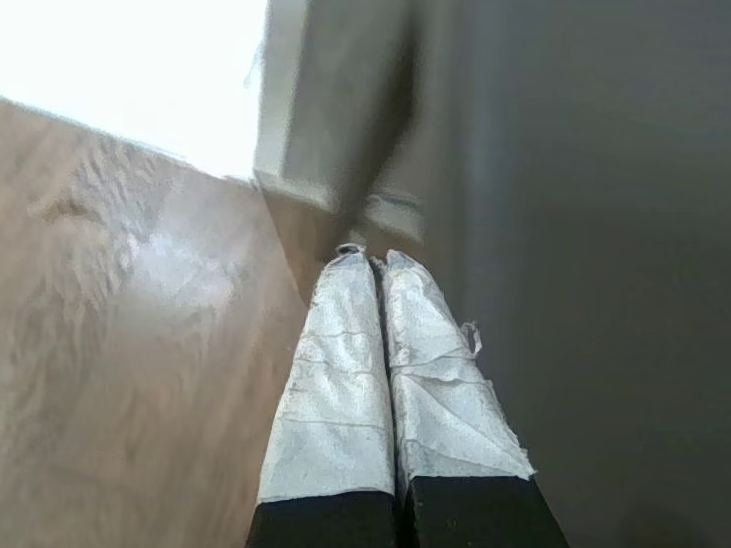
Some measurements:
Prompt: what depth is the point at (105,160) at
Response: 0.894 m.

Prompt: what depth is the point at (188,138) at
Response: 0.926 m.

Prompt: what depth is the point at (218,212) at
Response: 0.893 m.

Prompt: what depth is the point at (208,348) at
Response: 0.821 m.

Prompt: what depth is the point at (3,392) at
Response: 0.764 m.

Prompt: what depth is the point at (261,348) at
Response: 0.834 m.

